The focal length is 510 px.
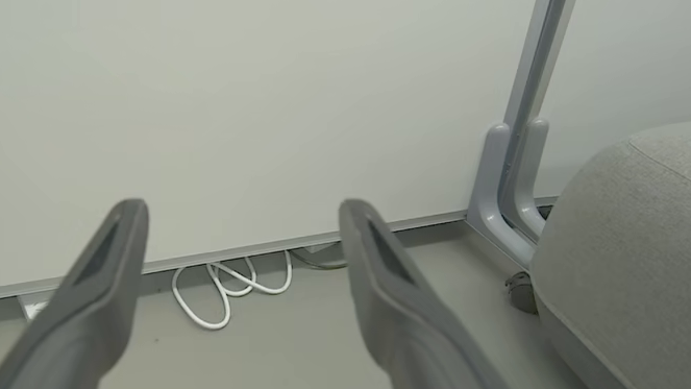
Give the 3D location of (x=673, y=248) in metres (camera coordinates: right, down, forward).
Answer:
(0.307, 0.051, 0.533)

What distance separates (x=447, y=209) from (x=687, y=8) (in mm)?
497

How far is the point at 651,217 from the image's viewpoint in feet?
1.825

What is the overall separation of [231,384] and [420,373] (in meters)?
0.658

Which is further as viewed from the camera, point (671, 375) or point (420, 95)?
point (420, 95)

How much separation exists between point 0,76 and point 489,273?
0.791 m

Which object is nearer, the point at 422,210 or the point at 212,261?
the point at 212,261

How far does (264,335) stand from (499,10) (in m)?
0.571

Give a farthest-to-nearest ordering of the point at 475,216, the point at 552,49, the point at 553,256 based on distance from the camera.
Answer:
the point at 475,216
the point at 552,49
the point at 553,256

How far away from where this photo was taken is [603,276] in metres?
0.608

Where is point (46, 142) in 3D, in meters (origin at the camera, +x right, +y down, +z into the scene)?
(-0.363, -0.063, 0.572)

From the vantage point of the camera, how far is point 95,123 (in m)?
0.586

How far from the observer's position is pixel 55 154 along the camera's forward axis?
23.03 inches

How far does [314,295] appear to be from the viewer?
32.67 inches

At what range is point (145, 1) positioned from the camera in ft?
1.779

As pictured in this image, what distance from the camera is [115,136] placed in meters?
0.605

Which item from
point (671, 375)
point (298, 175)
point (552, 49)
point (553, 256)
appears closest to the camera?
point (671, 375)

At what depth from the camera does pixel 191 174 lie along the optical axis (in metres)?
0.678

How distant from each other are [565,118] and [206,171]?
2.002ft

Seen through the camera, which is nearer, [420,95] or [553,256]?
[553,256]

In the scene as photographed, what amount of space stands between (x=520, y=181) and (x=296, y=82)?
46.9 centimetres

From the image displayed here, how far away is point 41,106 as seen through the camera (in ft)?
1.802

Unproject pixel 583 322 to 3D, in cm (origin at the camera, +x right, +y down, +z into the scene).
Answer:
(27.0, 14.8, 64.1)
